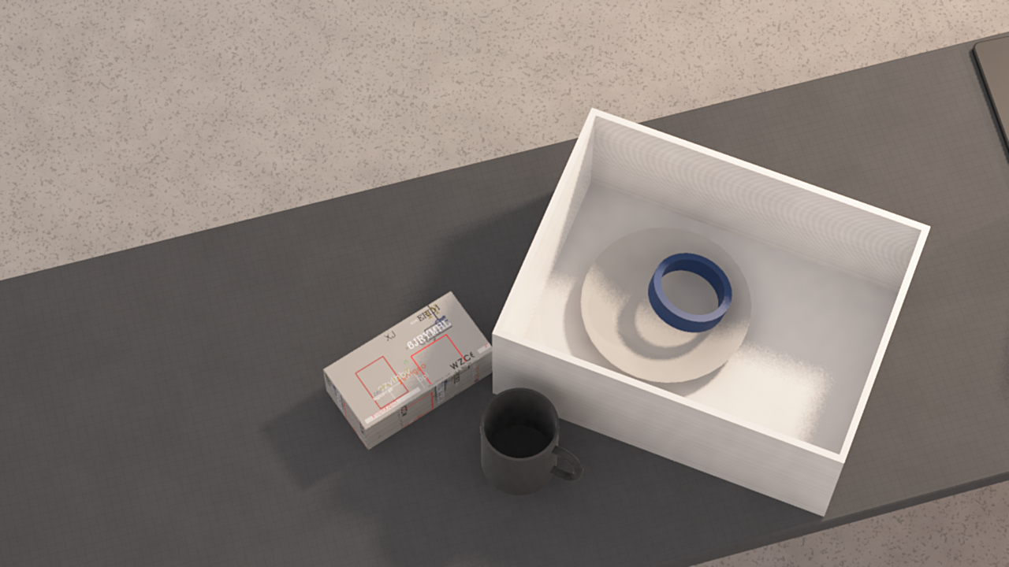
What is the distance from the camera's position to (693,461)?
268.3 cm

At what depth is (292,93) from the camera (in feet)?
12.057

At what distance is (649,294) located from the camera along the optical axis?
2.747 m

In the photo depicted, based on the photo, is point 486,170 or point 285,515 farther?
point 486,170

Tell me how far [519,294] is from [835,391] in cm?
39.5

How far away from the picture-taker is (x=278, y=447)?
106.71 inches

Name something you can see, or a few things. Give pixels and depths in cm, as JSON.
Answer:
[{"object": "plate", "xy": [635, 320], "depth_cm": 277.0}]

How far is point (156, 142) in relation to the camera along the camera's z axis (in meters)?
3.638

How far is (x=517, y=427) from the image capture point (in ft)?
8.915

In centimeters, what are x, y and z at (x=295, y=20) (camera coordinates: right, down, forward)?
(-32.6, -41.0, 372.9)

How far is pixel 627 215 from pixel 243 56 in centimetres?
106.5

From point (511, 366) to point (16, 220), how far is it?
47.43 inches

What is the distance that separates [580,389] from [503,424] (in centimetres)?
12.1

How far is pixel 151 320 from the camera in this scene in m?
2.776

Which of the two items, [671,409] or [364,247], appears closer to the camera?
[671,409]

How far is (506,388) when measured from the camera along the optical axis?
2.711 meters

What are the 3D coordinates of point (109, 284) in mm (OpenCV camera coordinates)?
(-462, 1, 2795)

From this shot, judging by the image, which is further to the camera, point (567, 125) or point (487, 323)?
point (567, 125)
